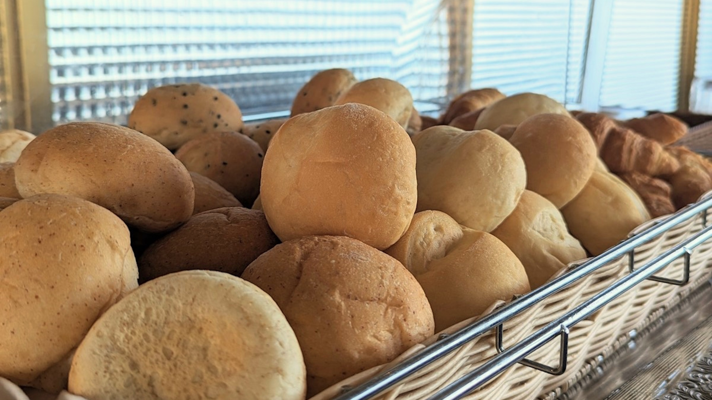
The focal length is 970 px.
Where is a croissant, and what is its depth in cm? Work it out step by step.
Location: (627, 148)
Edges: (576, 118), (673, 173)
Size in the image = √((673 − 576)² + (173 − 118)²) = 112 px
True size ≈ 8.6 cm
Depth = focal length × true size / size in the image = 970 × 8.6 / 112 = 74.5 cm
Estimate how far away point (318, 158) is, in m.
0.512
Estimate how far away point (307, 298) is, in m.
0.469
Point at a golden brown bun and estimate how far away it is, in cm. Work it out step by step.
Location: (343, 304)
Edges: (257, 257), (415, 343)
Size in the image = √((415 − 257)² + (343 − 257)²) = 180 px
True size ≈ 8.7 cm
Depth = focal length × true size / size in the image = 970 × 8.7 / 180 = 46.9 cm
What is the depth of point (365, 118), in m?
0.519
